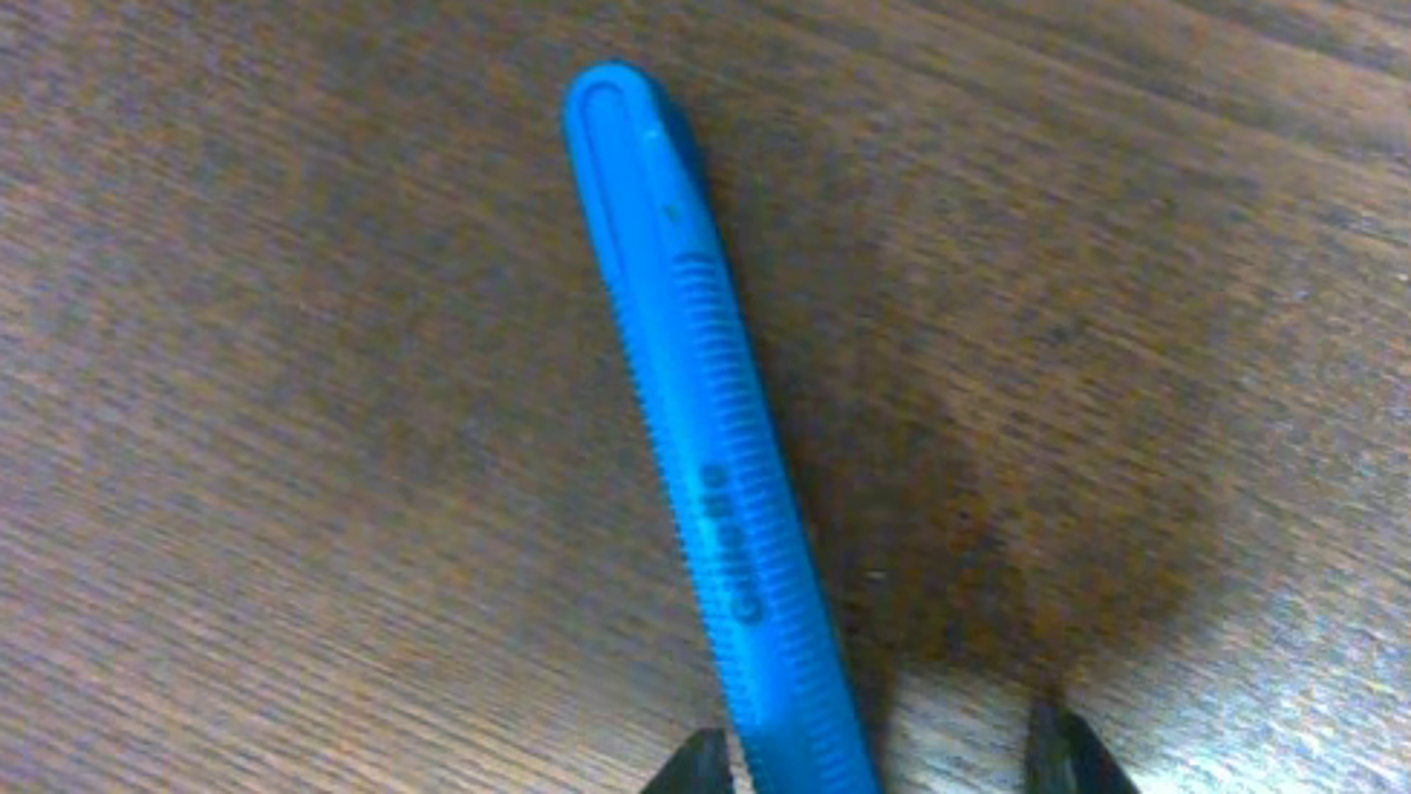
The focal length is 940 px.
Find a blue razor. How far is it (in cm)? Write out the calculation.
Pixel: (627, 128)
Opposite edges: (680, 531), (791, 500)
Size in the image = √((791 - 680)² + (531 - 500)²) = 115 px
Physical size ≈ 1.1 cm
Depth = focal length · physical size / size in the image = 940 · 1.1 / 115 = 9.0 cm
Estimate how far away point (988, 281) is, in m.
0.093
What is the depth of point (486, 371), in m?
0.101
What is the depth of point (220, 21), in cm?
9.9
